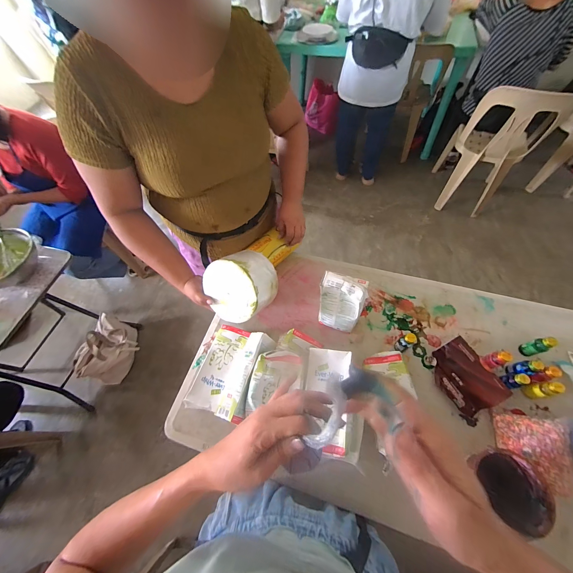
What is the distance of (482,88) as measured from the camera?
4.603ft

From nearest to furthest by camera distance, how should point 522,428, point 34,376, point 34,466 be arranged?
1. point 522,428
2. point 34,466
3. point 34,376

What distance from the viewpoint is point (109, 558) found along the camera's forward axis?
0.269m

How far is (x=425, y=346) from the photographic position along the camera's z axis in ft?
2.206

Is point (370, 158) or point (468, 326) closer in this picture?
point (468, 326)

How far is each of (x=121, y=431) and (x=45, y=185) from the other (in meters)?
1.173

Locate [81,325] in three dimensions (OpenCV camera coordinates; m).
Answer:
(-1.159, 0.221, 1.471)

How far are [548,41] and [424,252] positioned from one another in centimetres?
102.5

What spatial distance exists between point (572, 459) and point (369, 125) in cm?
177.7

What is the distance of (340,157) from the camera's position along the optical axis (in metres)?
1.864

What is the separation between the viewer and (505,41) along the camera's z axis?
122.0 cm

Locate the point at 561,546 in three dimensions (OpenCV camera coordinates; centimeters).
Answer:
(49.4, 46.9, 46.7)

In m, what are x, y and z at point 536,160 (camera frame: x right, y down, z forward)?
(1.590, -0.800, 1.654)

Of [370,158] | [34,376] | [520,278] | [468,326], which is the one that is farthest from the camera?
[370,158]

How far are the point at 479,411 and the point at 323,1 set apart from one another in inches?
103.17

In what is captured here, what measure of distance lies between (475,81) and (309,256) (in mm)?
1539

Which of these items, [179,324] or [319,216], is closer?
[179,324]

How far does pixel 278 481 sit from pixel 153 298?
46.99 inches

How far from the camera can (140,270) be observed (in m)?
1.647

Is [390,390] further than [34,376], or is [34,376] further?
[34,376]

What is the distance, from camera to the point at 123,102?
1.460ft

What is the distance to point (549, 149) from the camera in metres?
1.564

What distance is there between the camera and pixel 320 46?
162.9 centimetres
